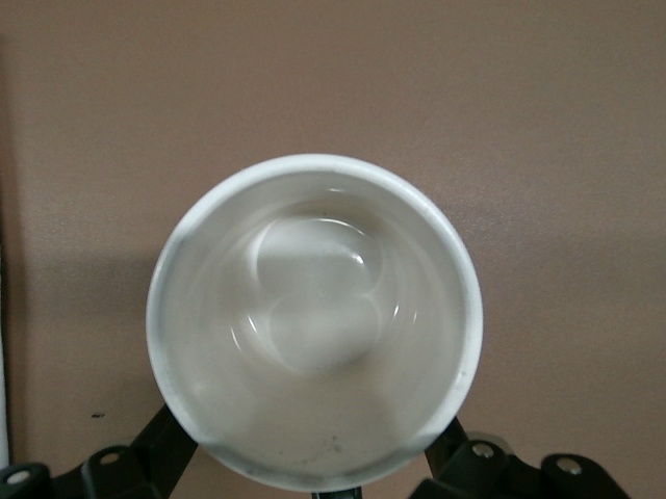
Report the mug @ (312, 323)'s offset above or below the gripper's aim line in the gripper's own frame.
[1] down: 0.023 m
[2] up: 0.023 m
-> 2
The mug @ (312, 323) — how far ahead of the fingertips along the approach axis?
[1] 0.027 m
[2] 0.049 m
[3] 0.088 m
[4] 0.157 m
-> 1
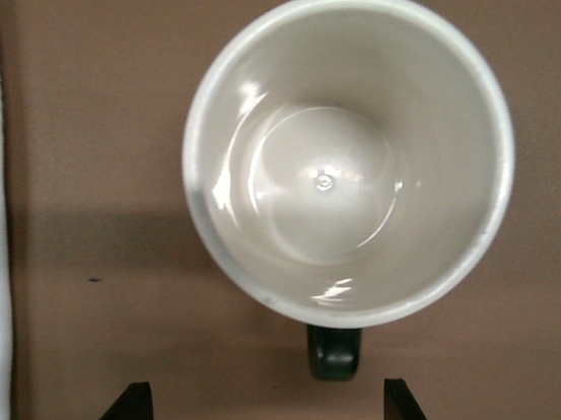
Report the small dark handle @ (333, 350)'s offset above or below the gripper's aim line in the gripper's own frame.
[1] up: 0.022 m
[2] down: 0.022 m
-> 1
